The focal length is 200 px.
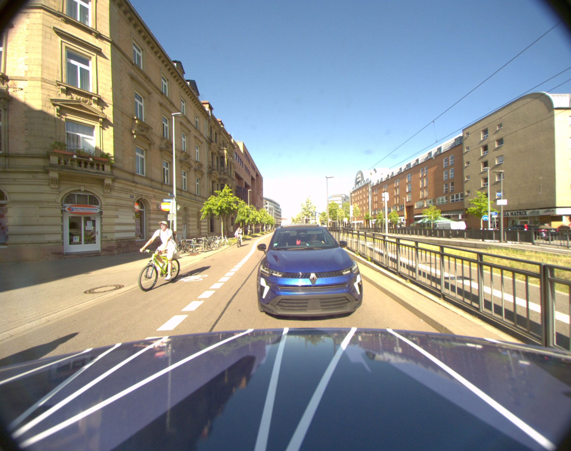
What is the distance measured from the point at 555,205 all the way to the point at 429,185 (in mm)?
24616

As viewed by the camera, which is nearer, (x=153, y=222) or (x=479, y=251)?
(x=479, y=251)

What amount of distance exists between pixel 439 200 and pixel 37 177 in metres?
60.1

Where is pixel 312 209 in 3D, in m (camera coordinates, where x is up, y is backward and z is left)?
(2.67, -28.86, -3.71)

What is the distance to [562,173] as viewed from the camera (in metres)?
25.2

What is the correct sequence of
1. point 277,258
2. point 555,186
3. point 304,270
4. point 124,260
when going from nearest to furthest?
point 304,270 → point 277,258 → point 124,260 → point 555,186

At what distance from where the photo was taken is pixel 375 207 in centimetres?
7997

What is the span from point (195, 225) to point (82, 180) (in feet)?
38.2

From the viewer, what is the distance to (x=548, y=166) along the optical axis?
25739mm

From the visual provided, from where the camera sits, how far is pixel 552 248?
11834mm

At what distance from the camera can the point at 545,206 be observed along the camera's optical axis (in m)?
26.2

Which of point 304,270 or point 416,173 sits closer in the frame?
point 304,270

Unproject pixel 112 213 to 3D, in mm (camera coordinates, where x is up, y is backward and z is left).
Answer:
(849, -11844, 10300)

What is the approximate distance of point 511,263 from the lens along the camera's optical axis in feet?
25.2

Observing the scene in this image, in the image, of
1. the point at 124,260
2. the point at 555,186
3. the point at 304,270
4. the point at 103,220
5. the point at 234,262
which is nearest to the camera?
the point at 304,270

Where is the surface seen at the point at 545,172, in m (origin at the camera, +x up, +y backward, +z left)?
(7.20, -26.05, -33.65)

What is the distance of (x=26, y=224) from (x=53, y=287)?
22.2 ft

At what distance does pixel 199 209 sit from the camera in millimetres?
23028

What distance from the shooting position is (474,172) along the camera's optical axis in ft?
118

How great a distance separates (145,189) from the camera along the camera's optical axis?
14300 millimetres

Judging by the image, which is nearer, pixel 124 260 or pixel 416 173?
pixel 124 260

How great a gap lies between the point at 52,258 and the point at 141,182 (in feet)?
21.1

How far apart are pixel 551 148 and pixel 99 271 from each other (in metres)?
46.3
